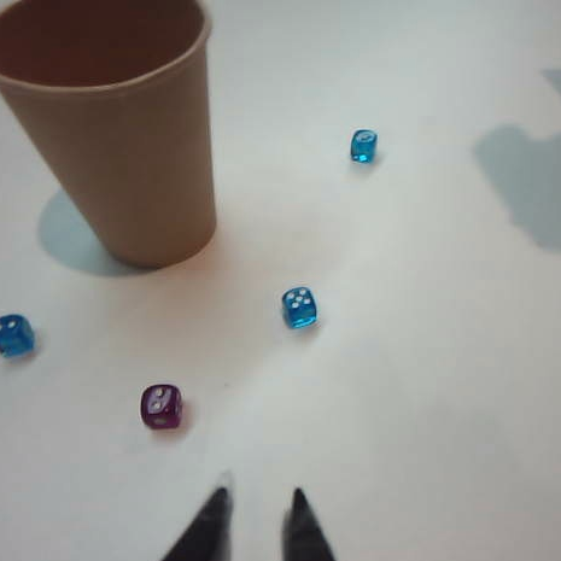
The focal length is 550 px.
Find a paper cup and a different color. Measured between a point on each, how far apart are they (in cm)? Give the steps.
Paper cup: pixel (114, 134), depth ≈ 17.5 cm
Different color: pixel (162, 407), depth ≈ 18.9 cm
Gap in the image plane ≈ 9.0 cm
Depth gap = 18.9 − 17.5 = 1.4 cm
Total distance = √(gap in the image plane² + depth gap²) = √(9.0² + 1.4²) = 9.1 cm
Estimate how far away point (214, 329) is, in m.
0.221
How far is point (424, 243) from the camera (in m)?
0.246
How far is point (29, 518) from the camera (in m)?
0.179
